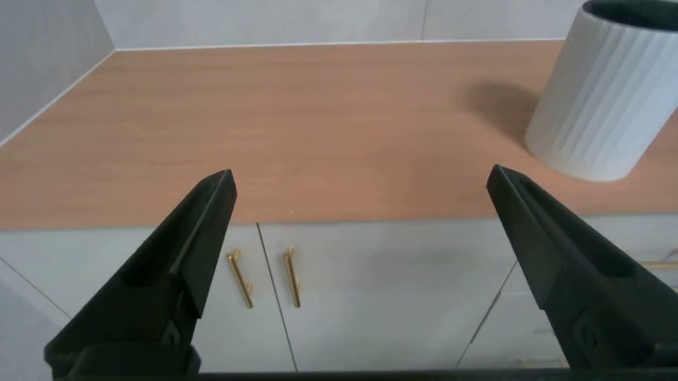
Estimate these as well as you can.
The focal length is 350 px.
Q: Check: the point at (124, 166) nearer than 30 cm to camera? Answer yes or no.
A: No
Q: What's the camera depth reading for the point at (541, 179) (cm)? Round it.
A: 45
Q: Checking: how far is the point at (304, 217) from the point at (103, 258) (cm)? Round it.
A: 32
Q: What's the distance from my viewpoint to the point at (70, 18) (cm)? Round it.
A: 67
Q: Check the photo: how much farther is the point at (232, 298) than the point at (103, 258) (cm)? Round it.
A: 9
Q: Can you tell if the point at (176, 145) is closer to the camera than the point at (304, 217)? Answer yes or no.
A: No
